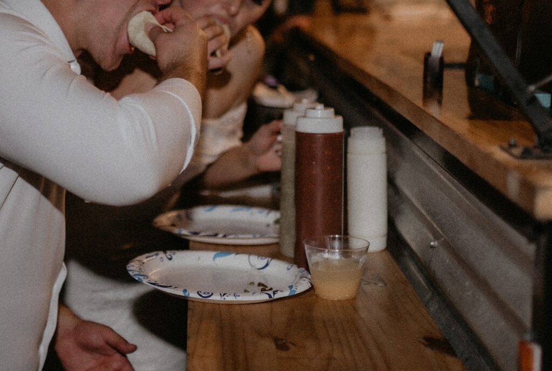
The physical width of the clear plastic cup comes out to 0.09 meters.
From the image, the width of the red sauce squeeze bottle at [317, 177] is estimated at 0.07 meters.
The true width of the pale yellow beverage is 0.07 meters.
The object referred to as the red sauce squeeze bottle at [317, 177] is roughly 0.24 meters long.
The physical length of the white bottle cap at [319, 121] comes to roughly 0.07 meters.
